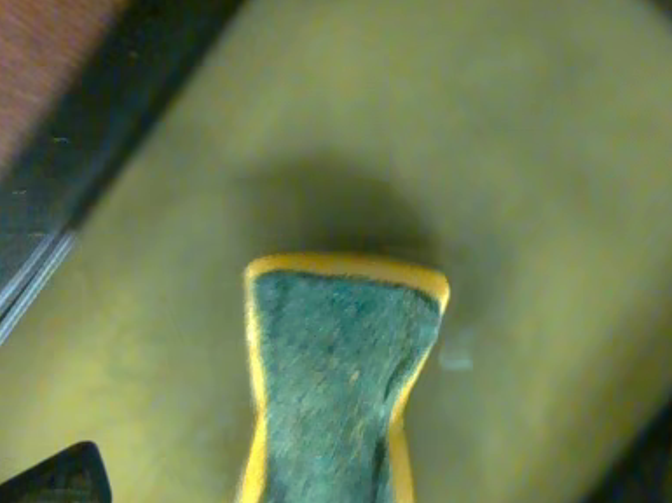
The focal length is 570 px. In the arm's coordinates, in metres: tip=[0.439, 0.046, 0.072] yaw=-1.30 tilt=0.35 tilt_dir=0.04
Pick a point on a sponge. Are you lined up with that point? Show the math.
Sponge: pixel (344, 311)
Where the gripper would land: (371, 380)
Error right in the image ≈ -0.006 m
Error up in the image ≈ 0.018 m
Image right, in the arm's axes = (cos(yaw), sin(yaw)) = (cos(-1.30), sin(-1.30)) = (0.267, -0.964)
Image up, in the arm's axes = (-sin(yaw), cos(yaw)) = (0.964, 0.267)
Move = error right × image right + error up × image up = -0.006 × (0.267, -0.964) + 0.018 × (0.964, 0.267) = (0.016, 0.011) m
Target = tip + move = (0.439, 0.046) + (0.016, 0.011) = (0.455, 0.057) m
Distance to move = √(0.016² + 0.011²) = 0.019 m
Lined up (within 0.02 m)? 0.019 < 0.02, so yes
